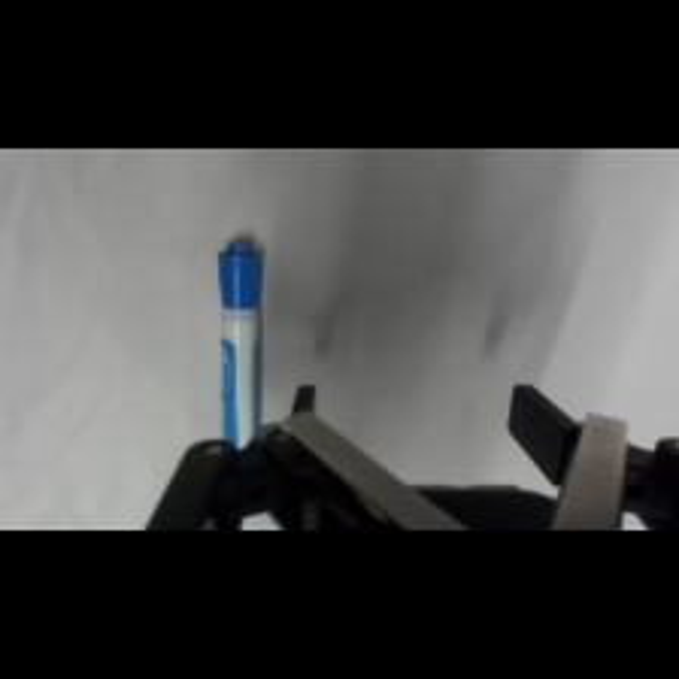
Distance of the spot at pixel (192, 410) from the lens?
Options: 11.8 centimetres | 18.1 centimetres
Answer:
18.1 centimetres
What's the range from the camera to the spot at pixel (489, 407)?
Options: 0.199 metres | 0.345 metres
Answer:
0.199 metres
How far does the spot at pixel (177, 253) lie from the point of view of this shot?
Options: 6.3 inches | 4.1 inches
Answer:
6.3 inches
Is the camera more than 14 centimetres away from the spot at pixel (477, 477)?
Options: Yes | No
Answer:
Yes
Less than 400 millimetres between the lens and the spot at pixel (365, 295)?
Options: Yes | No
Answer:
Yes
